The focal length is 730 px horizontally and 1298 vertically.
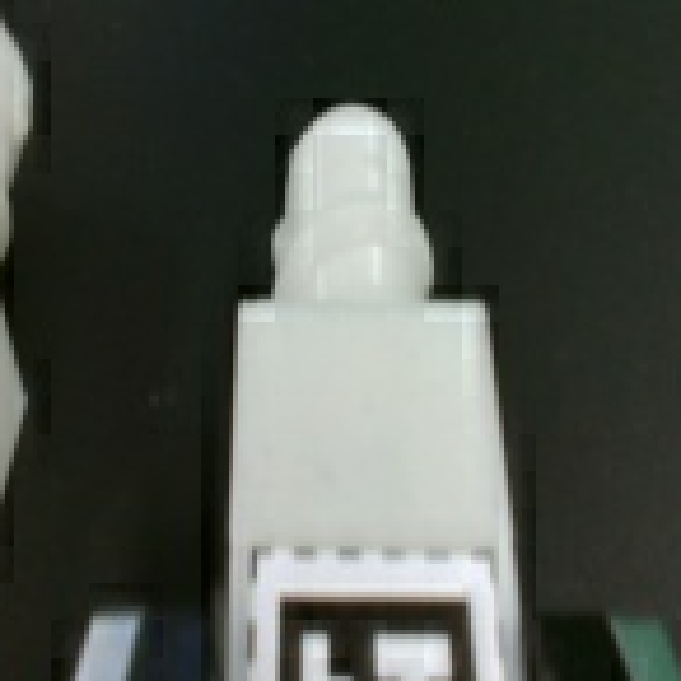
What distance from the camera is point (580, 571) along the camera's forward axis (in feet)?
0.38

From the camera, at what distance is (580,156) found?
0.479 ft

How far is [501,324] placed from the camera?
0.13 meters

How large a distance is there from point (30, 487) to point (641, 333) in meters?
0.10

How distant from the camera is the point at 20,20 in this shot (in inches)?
5.92

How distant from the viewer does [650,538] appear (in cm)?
11.7

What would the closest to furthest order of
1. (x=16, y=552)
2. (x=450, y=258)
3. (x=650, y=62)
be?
(x=16, y=552) < (x=450, y=258) < (x=650, y=62)

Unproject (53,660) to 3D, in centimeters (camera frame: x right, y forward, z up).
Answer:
(-4.0, 10.4, -2.5)

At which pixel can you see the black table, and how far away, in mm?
[632, 44], 159 mm

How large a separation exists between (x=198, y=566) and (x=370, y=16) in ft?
0.26

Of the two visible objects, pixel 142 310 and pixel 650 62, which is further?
pixel 650 62

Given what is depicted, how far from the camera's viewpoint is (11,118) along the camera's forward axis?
116 millimetres

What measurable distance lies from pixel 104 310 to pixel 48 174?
2.3cm

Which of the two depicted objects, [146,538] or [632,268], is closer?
[146,538]

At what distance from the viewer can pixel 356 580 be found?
0.07 m

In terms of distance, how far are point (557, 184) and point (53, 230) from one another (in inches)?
3.72

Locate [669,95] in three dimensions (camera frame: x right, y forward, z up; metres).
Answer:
(0.068, 0.154, 0.029)

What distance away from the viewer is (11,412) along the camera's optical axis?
0.369 feet
